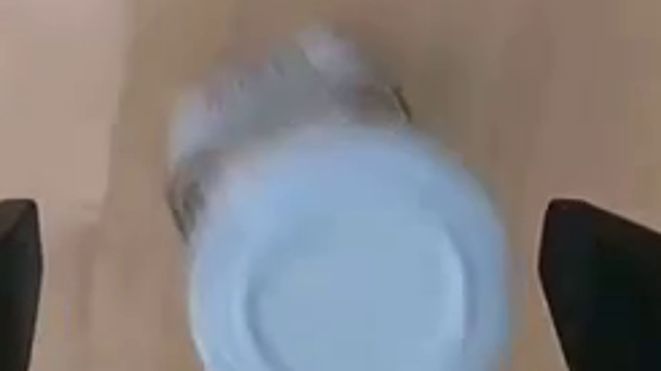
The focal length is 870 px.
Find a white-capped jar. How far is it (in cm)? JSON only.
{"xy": [345, 275], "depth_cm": 11.4}
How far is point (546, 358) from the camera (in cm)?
23.4
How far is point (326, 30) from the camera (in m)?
0.216
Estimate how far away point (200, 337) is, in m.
0.116
